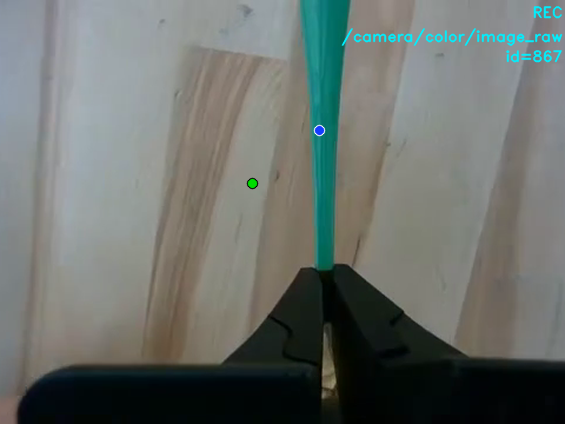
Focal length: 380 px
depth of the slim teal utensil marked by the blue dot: 112 mm.
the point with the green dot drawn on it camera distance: 157 mm.
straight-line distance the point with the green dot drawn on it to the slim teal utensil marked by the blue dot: 52 mm.
